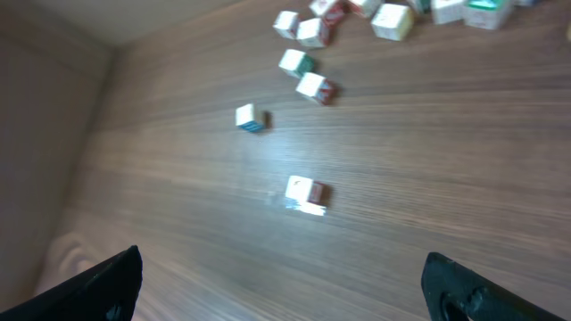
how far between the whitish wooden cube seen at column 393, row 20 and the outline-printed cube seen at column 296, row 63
0.14 m.

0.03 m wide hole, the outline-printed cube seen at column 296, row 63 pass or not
No.

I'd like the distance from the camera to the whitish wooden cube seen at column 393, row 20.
0.34 m.

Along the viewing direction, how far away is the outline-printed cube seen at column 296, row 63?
0.41 m.

